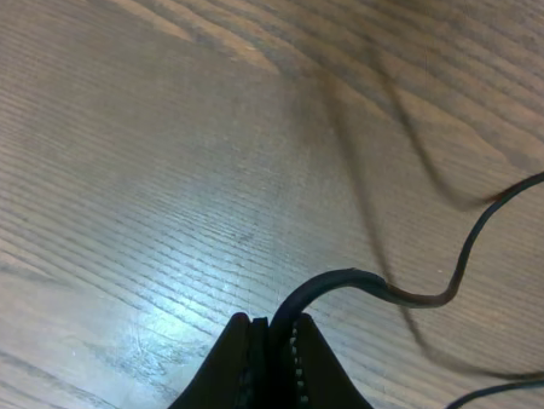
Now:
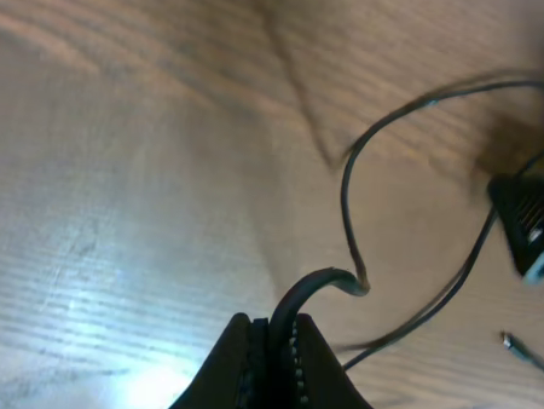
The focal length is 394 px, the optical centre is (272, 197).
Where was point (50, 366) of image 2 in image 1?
[198, 339]
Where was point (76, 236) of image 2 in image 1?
[238, 224]
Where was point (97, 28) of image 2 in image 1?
[283, 33]
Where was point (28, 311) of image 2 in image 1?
[189, 286]
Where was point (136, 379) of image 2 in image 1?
hidden
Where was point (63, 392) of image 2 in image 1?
hidden
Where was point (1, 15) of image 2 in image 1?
[205, 19]
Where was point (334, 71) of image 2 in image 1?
[516, 86]
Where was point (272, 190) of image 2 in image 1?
[431, 205]
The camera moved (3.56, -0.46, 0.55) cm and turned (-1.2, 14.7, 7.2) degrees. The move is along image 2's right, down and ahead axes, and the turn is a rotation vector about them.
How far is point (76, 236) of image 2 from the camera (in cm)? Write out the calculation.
Same point in image 1: (238, 224)
Lens distortion: small
Without the rotation = (238, 224) rotated by (1.2, -14.7, -7.2) degrees = (135, 228)
Disparity in x = 135 - 76 = 59 px
Pixels from centre = 135 - 272 = -137 px
Depth = (focal length * move right - pixels from centre * move ahead) / disparity = (394 * 3.56 - (-137) * 0.55) / 59 = (1402.64 - (-75.35)) / 59 = 1477.99 / 59 = 25.1 cm
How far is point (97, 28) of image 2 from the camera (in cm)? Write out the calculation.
Same point in image 1: (283, 33)
Lens distortion: small
Without the rotation = (283, 33) rotated by (1.2, -14.7, -7.2) degrees = (158, 24)
Disparity in x = 158 - 97 = 61 px
Pixels from centre = 158 - 272 = -114 px
Depth = (focal length * move right - pixels from centre * move ahead) / disparity = (394 * 3.56 - (-114) * 0.55) / 61 = (1402.64 - (-62.7)) / 61 = 1465.34 / 61 = 24.0 cm
